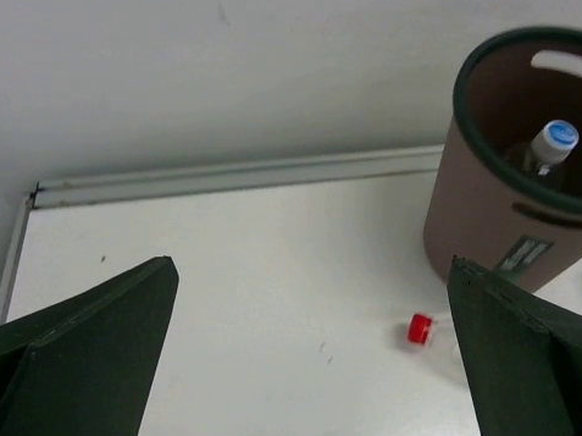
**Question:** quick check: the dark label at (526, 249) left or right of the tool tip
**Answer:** right

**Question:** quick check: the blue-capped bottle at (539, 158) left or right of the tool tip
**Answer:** right

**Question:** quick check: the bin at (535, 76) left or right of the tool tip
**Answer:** right

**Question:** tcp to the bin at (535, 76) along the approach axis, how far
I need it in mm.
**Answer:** 319 millimetres

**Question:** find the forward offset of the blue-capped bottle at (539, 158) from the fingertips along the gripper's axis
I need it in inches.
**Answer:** 8.4 inches

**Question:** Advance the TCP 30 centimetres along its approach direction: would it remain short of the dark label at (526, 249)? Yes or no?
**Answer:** no

